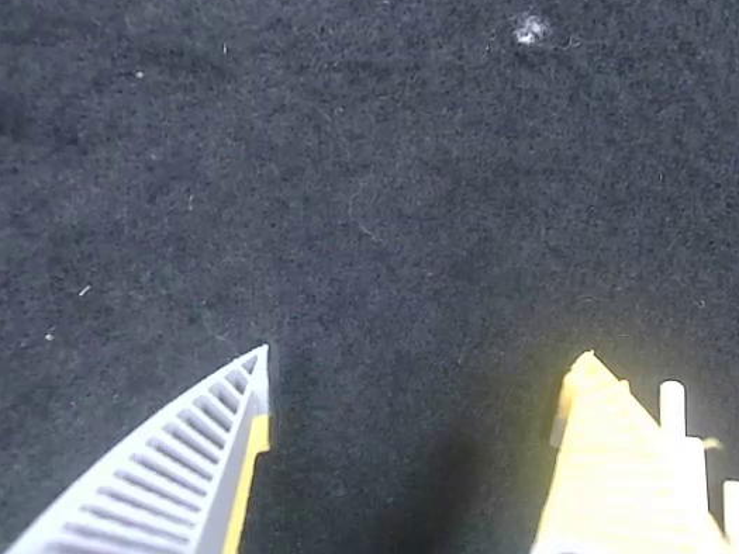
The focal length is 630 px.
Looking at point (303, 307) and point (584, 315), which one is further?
point (584, 315)

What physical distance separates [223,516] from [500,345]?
9.0 centimetres

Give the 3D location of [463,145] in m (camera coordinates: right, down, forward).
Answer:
(0.024, -0.034, 0.164)

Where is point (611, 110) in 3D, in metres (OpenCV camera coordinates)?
(0.067, -0.046, 0.177)

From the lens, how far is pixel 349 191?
0.154 metres

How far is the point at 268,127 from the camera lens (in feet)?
0.490

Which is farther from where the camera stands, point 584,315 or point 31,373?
point 584,315

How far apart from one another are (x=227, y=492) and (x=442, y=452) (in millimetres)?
73

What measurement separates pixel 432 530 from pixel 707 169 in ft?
0.417

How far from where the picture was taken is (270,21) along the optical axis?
15.1 cm

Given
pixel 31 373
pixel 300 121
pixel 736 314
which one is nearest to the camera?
pixel 31 373

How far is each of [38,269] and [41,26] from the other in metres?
0.052

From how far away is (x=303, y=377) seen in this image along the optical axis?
14.8cm

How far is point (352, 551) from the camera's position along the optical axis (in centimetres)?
14.9

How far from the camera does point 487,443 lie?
16.1cm

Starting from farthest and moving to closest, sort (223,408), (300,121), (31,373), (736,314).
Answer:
(736,314), (300,121), (31,373), (223,408)

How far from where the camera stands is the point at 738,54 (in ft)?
0.625

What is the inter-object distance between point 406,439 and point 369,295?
3.6 cm

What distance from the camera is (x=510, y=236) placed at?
0.166 meters

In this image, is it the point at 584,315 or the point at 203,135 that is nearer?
the point at 203,135

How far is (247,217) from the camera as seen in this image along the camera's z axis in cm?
14.7

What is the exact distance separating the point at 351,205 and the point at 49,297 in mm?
70

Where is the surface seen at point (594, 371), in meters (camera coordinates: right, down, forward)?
(0.045, 0.019, 0.129)
